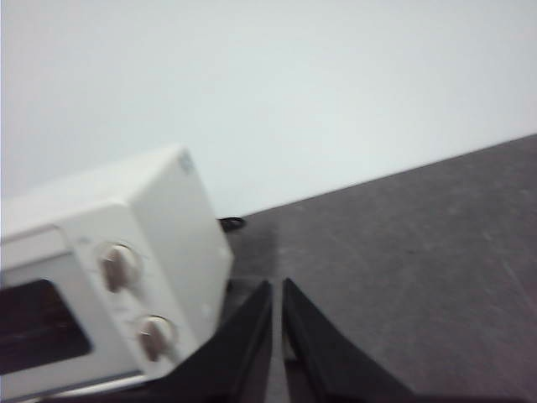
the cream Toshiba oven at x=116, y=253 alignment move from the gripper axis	Left 130 millimetres, down 81 millimetres.
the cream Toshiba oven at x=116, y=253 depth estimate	310 millimetres.
